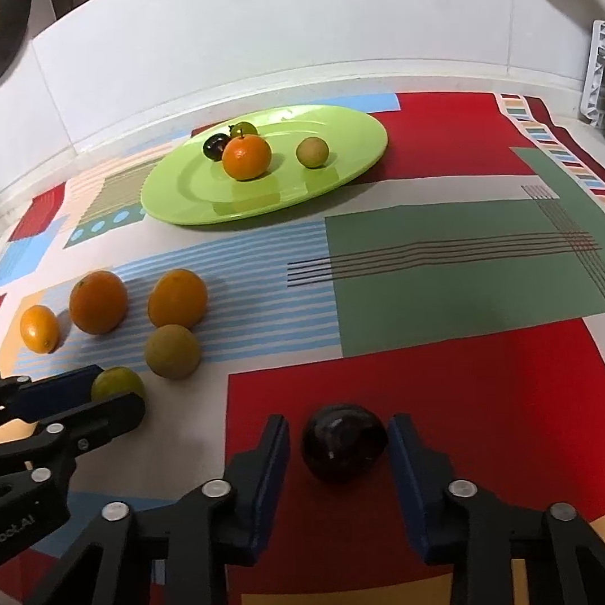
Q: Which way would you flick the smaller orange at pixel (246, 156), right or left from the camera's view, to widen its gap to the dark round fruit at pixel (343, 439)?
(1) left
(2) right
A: (1) left
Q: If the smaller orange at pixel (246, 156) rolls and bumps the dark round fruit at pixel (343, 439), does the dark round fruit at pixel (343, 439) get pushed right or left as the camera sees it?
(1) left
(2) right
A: (2) right
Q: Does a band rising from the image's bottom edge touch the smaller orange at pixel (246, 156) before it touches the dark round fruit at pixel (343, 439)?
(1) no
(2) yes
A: (1) no
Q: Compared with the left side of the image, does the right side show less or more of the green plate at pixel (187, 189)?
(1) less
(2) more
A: (1) less
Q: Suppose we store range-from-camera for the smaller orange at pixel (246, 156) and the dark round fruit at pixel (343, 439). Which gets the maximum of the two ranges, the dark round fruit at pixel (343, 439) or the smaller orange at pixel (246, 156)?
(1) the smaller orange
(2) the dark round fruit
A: (1) the smaller orange
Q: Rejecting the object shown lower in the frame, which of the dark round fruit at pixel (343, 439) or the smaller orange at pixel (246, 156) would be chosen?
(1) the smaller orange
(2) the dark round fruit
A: (1) the smaller orange
